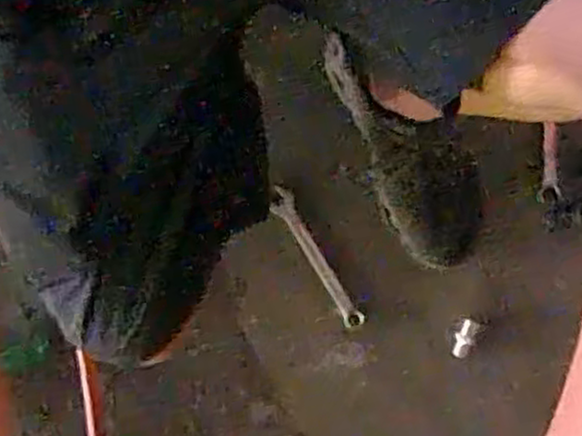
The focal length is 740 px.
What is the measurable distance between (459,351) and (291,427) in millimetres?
185

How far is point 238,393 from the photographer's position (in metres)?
0.767

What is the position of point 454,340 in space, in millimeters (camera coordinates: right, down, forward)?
(163, 121, 752)

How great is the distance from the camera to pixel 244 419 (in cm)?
76.5

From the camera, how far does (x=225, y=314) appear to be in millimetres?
770

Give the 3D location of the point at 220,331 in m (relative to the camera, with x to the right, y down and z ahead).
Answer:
(-0.071, 0.114, 0.767)

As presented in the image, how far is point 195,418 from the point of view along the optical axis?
76.1cm

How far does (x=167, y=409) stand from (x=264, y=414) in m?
0.097

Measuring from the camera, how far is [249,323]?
77.4 centimetres

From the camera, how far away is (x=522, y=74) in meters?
0.396

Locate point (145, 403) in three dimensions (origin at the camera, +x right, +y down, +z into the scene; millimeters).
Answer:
(-144, 181, 752)

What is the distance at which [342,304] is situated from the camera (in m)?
0.759

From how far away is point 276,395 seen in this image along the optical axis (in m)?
0.770

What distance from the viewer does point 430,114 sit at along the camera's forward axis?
0.655 meters
